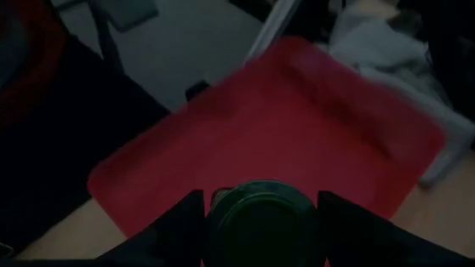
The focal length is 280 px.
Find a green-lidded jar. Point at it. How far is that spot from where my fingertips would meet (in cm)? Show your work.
Where the fingertips would meet: at (265, 201), depth ~ 10.9 cm
Green-lidded jar: at (262, 229), depth ~ 9.3 cm
Forward = object depth - fingertip depth = 9.3 - 10.9 = -1.6 cm
Right of the fingertips ~ -0.3 cm
Down from the fingertips ~ 0.6 cm
Total distance = sqrt(forward**2 + right**2 + down**2) = sqrt((-1.6)**2 + (-0.3)**2 + 0.6**2) = 1.7 cm
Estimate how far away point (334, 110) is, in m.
0.316
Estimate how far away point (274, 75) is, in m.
0.326
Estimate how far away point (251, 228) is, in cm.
9.2
